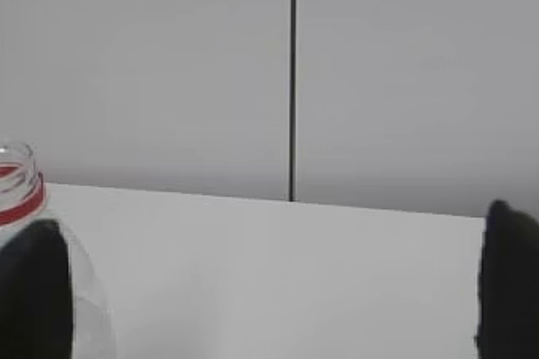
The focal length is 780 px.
### According to the camera on the gripper, do we move up or down to point at the bottle at (91, 347)?
Down.

### I'm aiming for the bottle at (91, 347): left or right from here?
Left.

### how far is the bottle at (91, 347) in front of gripper along the direction its pointing
I need it in centimetres.
13.0 centimetres.

